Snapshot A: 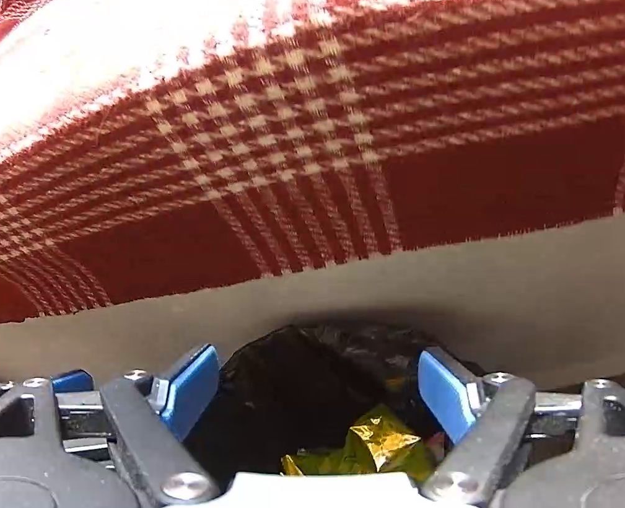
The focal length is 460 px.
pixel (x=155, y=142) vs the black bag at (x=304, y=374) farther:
The black bag at (x=304, y=374)
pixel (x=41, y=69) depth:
258 millimeters
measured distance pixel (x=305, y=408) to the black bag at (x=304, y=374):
41 millimeters
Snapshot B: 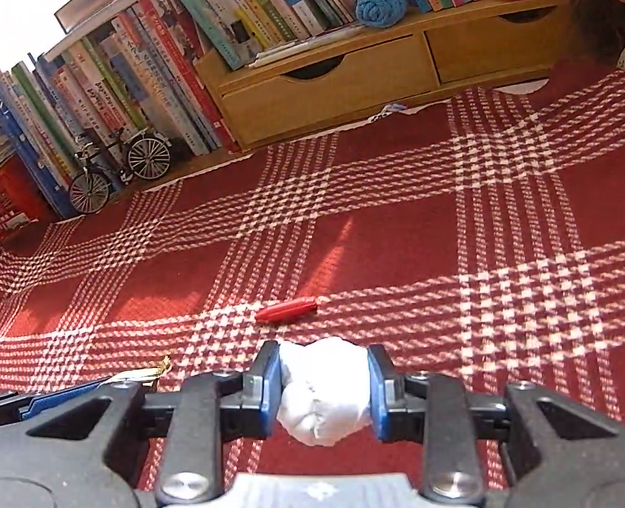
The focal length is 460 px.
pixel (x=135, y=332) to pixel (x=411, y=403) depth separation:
287 millimeters
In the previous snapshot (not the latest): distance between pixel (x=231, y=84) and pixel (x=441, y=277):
242 millimeters
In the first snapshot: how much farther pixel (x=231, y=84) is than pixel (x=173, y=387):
71 millimeters
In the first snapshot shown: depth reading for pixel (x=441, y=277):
355 millimeters
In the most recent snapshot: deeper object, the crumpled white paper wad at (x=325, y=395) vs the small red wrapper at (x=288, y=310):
The small red wrapper
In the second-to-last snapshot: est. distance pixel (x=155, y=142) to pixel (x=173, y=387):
130 millimeters
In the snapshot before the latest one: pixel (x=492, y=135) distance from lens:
179 millimeters
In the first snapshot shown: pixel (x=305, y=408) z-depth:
429 millimeters
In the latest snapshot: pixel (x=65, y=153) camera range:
622 millimeters
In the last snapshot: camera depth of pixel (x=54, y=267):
555 millimeters
